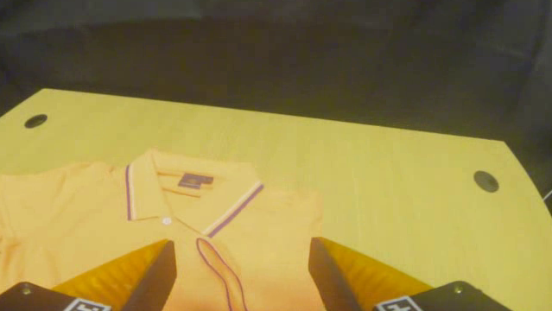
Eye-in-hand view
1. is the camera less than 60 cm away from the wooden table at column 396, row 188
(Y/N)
Y
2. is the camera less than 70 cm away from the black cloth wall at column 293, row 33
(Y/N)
Y
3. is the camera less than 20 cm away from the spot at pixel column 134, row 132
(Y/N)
N
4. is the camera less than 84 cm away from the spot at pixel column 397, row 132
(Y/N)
Y
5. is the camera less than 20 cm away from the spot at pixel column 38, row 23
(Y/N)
N
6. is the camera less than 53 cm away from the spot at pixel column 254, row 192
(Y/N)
Y
